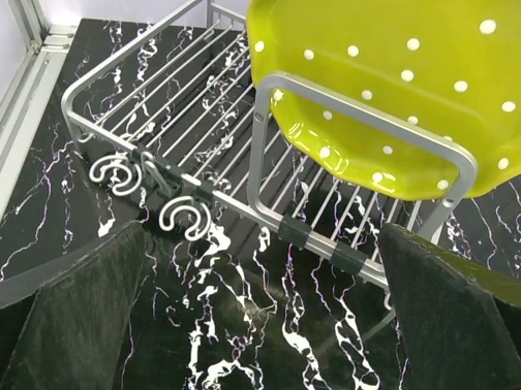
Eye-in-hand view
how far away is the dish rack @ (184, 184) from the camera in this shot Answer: 42.7 cm from the camera.
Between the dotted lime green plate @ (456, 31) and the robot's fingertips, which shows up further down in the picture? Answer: The robot's fingertips are further down in the picture.
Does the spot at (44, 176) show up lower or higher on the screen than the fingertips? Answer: In the image, the spot at (44, 176) appears higher than the fingertips.
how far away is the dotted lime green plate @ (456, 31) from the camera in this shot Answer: 21.1 cm from the camera.
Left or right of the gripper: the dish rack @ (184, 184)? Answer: Left!
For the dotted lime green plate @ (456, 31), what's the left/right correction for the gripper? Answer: Estimate: 9.9 cm to the right.
